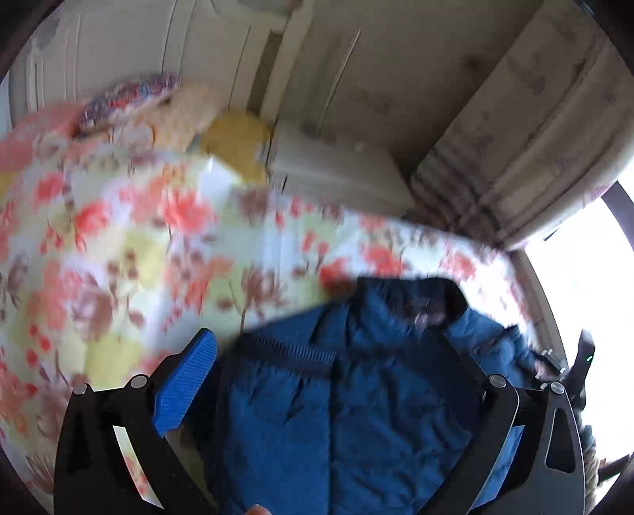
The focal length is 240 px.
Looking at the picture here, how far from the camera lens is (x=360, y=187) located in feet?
2.369

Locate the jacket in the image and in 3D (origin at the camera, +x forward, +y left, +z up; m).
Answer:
[357,396], at (0.195, -0.034, -0.120)

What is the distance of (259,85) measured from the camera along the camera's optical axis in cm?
70.7

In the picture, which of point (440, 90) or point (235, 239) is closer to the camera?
point (235, 239)

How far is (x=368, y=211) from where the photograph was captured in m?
0.794

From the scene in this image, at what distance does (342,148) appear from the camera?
32.61 inches

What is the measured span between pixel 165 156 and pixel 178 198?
0.244ft

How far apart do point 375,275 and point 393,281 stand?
0.098 feet

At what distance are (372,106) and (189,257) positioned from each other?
93.2cm

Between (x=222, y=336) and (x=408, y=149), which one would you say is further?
(x=408, y=149)

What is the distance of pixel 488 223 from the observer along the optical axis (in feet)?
2.112

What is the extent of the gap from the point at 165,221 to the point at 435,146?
91.0cm

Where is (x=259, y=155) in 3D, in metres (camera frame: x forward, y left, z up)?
(0.662, 0.176, 0.318)

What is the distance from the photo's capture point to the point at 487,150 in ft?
2.117

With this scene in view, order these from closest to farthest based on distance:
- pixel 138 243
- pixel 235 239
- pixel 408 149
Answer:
pixel 138 243
pixel 235 239
pixel 408 149

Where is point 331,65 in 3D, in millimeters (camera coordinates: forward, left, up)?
(683, -48, 719)

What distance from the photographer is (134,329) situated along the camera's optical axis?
0.172 metres

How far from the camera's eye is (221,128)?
66.0 centimetres
